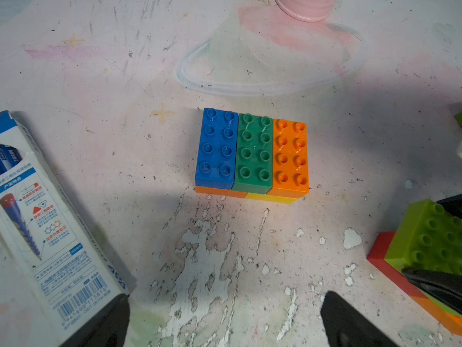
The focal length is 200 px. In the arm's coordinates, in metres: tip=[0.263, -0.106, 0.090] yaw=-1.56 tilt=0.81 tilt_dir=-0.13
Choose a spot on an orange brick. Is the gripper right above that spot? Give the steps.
Orange brick: pixel (450, 321)
Where the gripper would land: (212, 276)
Error right in the image ≈ 0.212 m
Error up in the image ≈ -0.036 m
Image right, in the arm's axes = (cos(yaw), sin(yaw)) = (cos(-1.56), sin(-1.56)) = (0.011, -1.000)
Image up, in the arm's axes = (-sin(yaw), cos(yaw)) = (1.000, 0.011)
Move = error right · image right + error up · image up = 0.212 · (0.011, -1.000) + (-0.036) · (1.000, 0.011) = (-0.034, -0.212) m
New position = tip + move = (0.263, -0.106) + (-0.034, -0.212) = (0.229, -0.318) m
Distance to move = √((-0.034)² + (-0.212)²) = 0.215 m
Lined up (within 0.02 m)? 0.215 ≥ 0.02, so no
